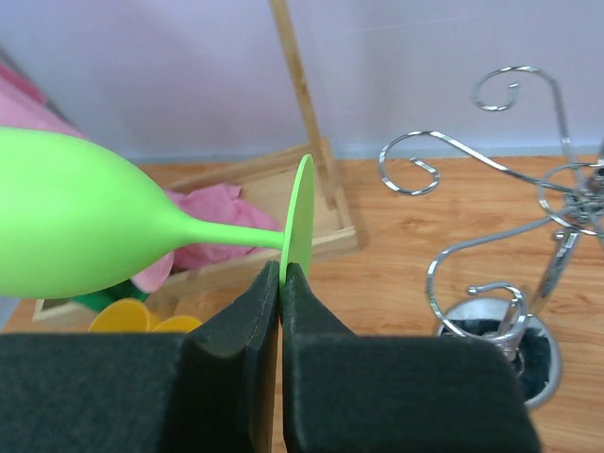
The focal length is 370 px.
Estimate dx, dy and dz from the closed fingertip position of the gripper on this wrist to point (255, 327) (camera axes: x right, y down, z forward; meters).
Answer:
(-0.004, 0.004, -0.066)

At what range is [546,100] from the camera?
0.58 metres

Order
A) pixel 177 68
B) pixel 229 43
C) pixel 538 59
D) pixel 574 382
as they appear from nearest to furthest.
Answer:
pixel 574 382, pixel 538 59, pixel 229 43, pixel 177 68

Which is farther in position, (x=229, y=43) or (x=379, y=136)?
(x=379, y=136)

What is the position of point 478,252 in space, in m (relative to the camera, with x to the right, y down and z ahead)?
(0.272, 0.043, 0.555)

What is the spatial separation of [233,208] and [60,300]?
36.5 centimetres

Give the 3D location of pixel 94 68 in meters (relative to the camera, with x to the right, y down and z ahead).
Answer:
(-0.404, -0.308, 0.718)

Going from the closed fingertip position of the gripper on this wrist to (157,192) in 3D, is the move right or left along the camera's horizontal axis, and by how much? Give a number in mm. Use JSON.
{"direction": "left", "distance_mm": 58}

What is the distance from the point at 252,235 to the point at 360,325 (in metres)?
0.42

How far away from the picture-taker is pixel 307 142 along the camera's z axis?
2.332 feet

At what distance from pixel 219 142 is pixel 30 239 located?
28.06 inches

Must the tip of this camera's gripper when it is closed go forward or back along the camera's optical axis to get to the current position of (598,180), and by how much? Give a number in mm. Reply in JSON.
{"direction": "forward", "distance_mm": 52}

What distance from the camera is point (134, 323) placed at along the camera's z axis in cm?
47.8

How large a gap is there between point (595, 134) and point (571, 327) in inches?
14.04

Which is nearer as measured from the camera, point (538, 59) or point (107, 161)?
point (107, 161)

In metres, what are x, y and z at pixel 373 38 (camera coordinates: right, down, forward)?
(0.114, -0.286, 0.561)

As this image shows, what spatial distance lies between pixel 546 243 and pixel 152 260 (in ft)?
1.87

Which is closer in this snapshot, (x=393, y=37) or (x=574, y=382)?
(x=574, y=382)

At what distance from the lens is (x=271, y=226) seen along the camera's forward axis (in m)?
0.67

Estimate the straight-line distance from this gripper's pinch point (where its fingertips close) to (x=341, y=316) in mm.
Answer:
423

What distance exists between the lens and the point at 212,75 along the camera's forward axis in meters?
0.68

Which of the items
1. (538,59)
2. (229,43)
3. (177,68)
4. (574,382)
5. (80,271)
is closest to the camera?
(80,271)

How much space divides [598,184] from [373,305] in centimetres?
37.8

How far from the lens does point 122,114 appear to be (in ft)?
2.66

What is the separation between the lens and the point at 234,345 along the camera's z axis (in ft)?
0.23

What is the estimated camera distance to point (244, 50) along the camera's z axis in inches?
24.54

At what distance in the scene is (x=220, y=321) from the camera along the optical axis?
0.284 feet
